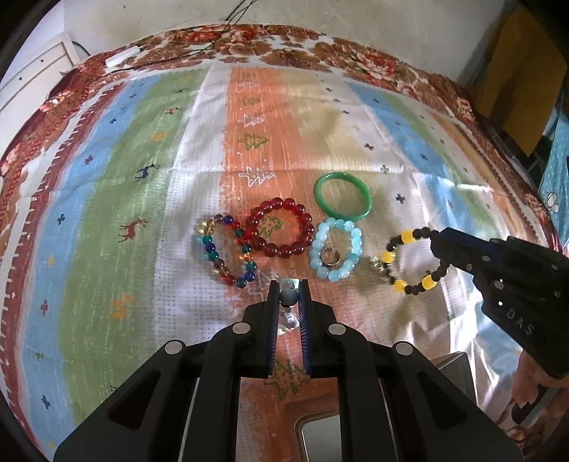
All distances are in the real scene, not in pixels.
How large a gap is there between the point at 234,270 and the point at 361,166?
0.23 m

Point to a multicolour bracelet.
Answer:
(210, 247)

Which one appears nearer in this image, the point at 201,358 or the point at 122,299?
the point at 201,358

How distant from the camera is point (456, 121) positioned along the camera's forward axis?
0.65 m

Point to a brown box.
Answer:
[320,437]

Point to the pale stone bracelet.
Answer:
[322,272]

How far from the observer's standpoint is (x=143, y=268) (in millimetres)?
166

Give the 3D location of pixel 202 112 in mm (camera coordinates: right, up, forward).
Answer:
(-142, 204, 302)

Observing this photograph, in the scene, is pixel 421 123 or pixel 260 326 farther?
pixel 421 123

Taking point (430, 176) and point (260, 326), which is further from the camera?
point (430, 176)

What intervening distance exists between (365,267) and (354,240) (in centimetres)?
3.3

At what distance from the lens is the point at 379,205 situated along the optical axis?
0.856 feet

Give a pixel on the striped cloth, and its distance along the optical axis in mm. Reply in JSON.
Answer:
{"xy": [142, 249], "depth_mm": 175}

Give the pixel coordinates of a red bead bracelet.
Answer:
(285,251)

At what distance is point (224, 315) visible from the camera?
0.541 feet

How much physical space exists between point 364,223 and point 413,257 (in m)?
0.07

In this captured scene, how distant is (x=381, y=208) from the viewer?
259 mm

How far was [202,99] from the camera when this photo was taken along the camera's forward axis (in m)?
0.32

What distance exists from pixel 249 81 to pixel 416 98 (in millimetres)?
669

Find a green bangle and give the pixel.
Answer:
[347, 215]

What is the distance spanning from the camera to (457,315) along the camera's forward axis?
0.19m

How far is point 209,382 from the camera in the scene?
1.93 inches

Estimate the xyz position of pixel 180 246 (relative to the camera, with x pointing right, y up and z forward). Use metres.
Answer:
(-0.100, -0.011, 0.186)
